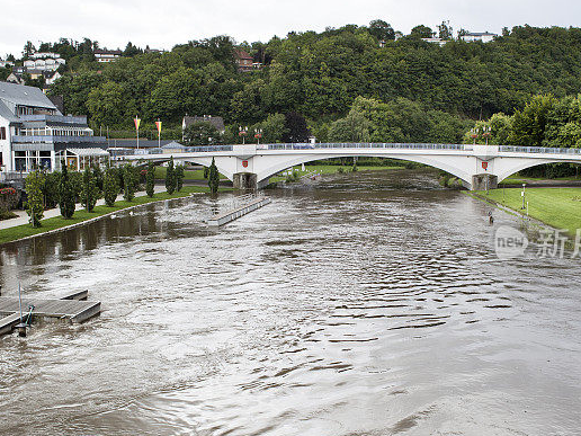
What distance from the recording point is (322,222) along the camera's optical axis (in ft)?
194

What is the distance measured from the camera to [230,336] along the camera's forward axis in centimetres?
2447

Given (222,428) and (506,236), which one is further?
(506,236)

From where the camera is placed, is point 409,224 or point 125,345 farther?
point 409,224

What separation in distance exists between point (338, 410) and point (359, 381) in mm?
2258

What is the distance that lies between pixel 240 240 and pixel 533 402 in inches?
1251

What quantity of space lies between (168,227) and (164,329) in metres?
31.3

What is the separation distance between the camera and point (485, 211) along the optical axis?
6759cm

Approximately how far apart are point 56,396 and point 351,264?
23.0 metres

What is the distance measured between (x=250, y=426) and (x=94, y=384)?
566cm

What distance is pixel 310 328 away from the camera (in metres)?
25.6

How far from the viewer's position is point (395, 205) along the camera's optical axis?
72923 mm

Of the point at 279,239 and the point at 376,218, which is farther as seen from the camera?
the point at 376,218

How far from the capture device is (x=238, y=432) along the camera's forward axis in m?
16.7

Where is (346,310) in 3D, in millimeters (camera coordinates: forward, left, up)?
(28359, -2519, -4177)

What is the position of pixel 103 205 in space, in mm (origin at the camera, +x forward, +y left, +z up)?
(70285, 20789, 1341)

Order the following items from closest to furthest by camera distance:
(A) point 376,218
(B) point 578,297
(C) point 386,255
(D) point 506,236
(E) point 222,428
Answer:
(E) point 222,428, (B) point 578,297, (C) point 386,255, (D) point 506,236, (A) point 376,218

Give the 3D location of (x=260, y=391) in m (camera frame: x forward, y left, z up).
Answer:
(19.28, 0.92, -5.35)

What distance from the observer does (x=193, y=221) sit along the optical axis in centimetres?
5955

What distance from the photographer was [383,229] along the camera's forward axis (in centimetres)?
5434

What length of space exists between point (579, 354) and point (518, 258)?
1892 cm

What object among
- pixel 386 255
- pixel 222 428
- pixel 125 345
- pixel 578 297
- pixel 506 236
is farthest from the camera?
pixel 506 236

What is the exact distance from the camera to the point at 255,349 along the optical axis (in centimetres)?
2305
